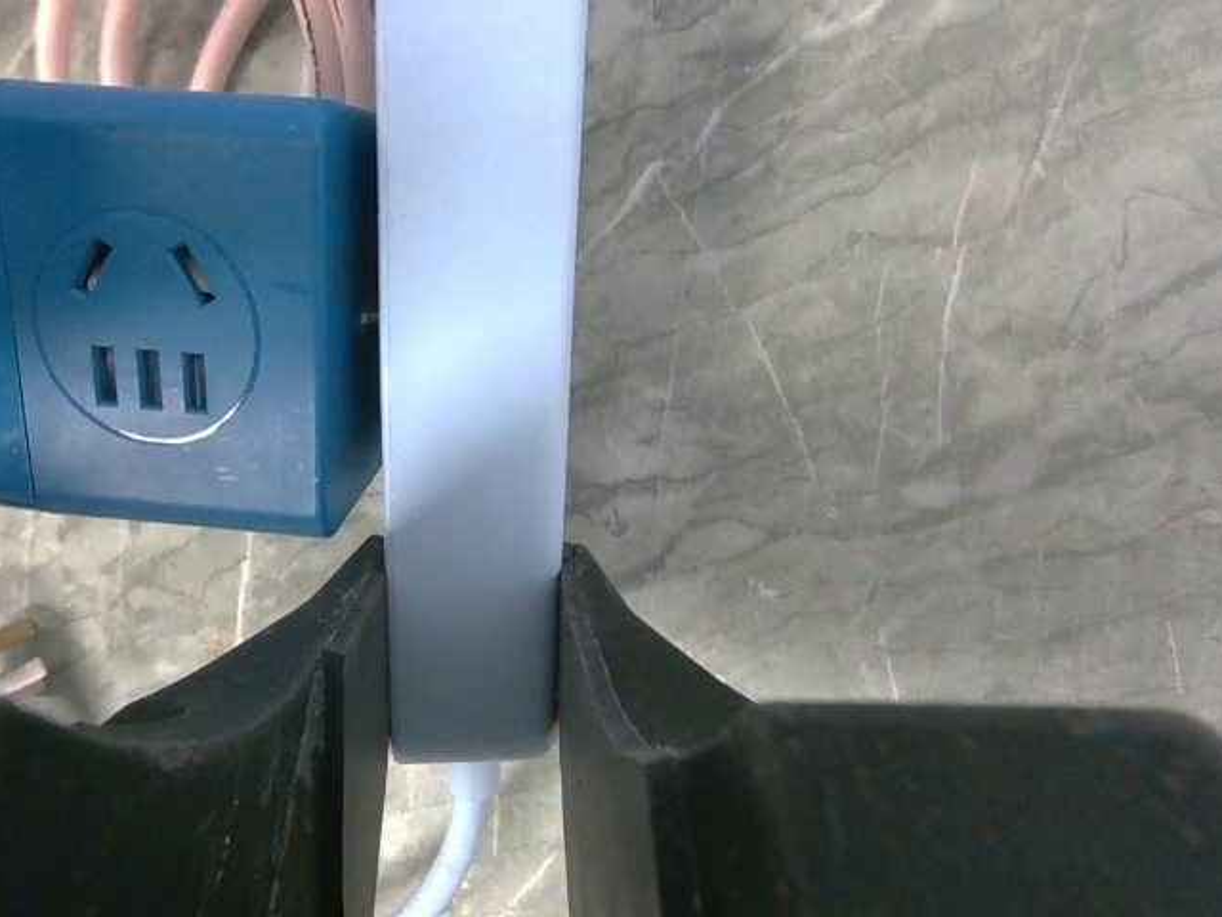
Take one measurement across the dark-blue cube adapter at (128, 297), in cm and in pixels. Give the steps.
True size ≈ 5.7 cm
Opposite edges: (128, 90), (128, 516)
Apparent size = 516 - 90 = 426 px
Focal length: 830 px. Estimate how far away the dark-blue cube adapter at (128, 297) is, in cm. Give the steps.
Distance from the camera = focal length × true size / apparent size = 830 × 5.7 / 426 = 11.1 cm
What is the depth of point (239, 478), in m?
0.114
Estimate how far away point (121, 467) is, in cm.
11.6
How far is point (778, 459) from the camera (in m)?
0.163
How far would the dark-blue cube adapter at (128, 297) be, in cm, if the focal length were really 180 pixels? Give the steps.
Distance from the camera = focal length × true size / apparent size = 180 × 5.7 / 426 = 2.4 cm
